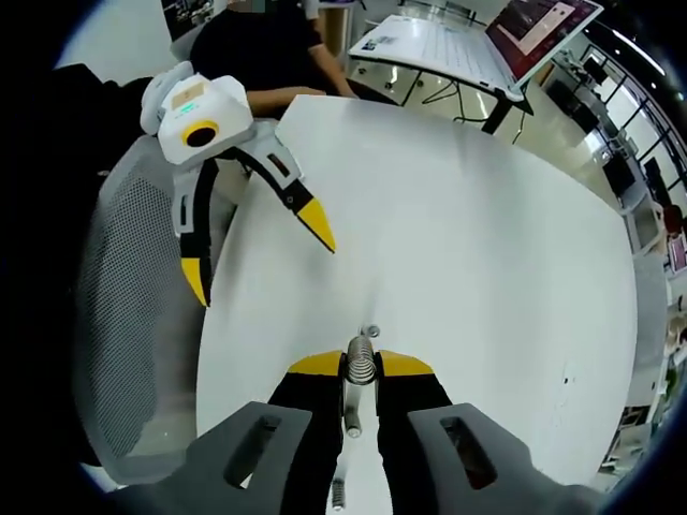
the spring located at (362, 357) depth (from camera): 10.9 cm.
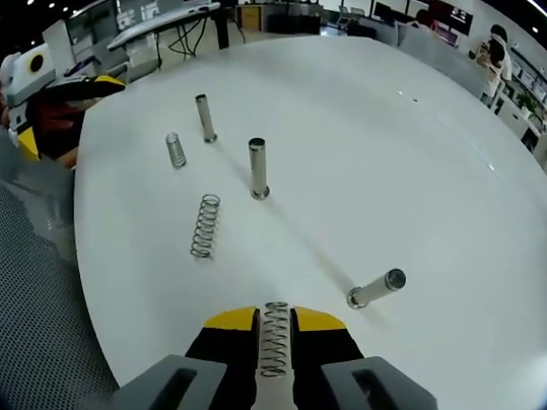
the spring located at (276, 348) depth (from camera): 11.9 cm.
